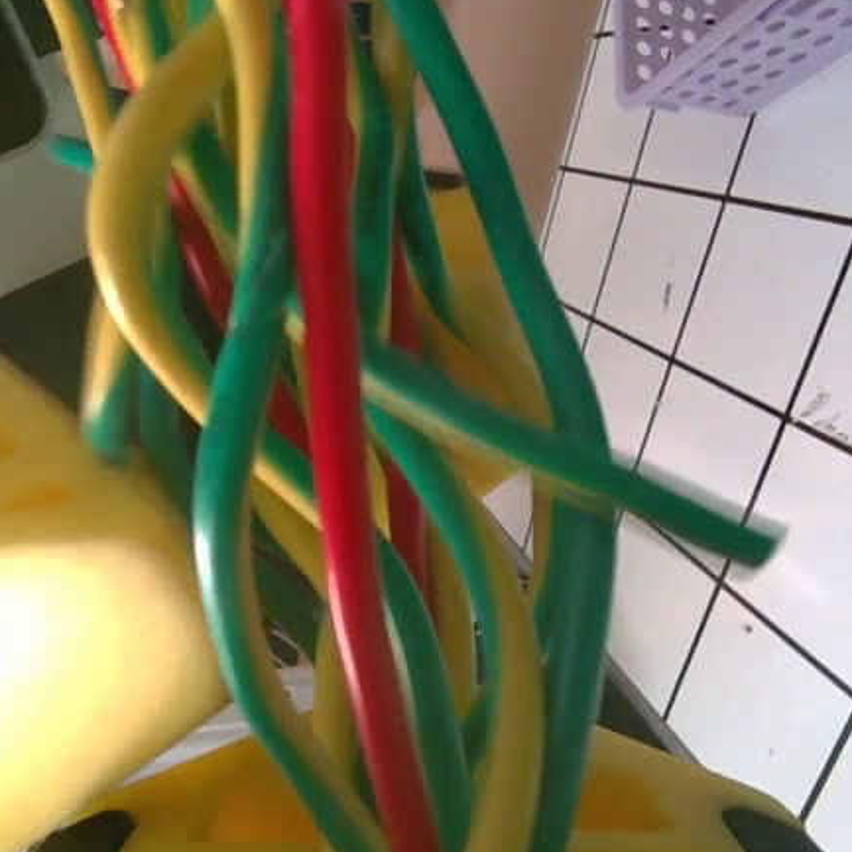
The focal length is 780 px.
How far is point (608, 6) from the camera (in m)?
0.587
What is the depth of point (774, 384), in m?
0.412
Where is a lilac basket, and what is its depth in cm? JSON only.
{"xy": [715, 34], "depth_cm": 35.4}
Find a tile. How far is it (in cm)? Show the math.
Pixel: (772, 270)
Edges: (732, 383), (791, 216)
Size in the image = sqrt((791 - 732)^2 + (383 - 216)^2) = 177 px
Physical size ≈ 9.4 cm
Depth = focal length * physical size / size in the image = 780 * 9.4 / 177 = 41.4 cm
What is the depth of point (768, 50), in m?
0.372
